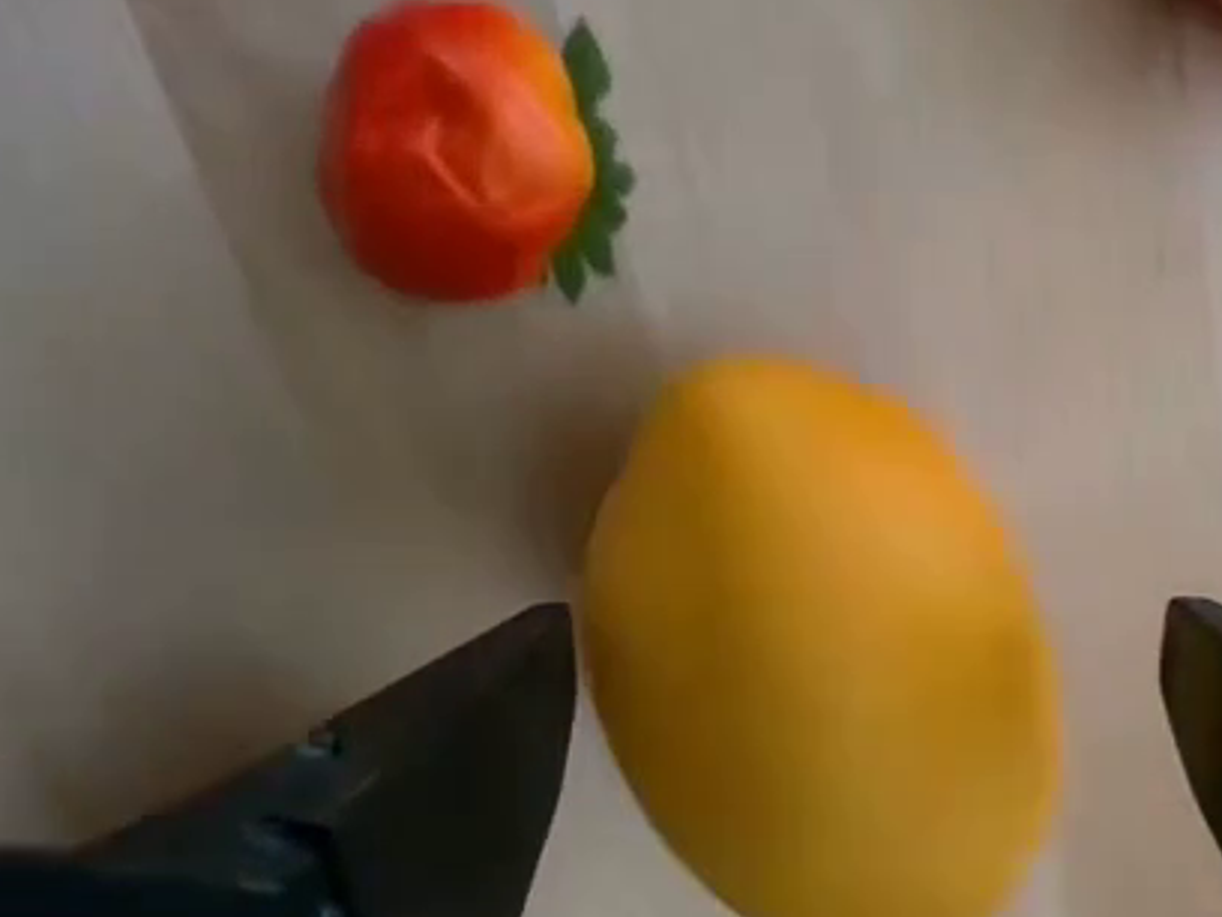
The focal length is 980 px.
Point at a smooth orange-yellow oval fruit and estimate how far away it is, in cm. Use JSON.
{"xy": [813, 630], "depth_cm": 10.3}
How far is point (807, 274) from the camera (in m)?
0.15
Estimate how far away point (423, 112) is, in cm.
10.1
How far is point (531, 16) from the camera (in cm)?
13.1
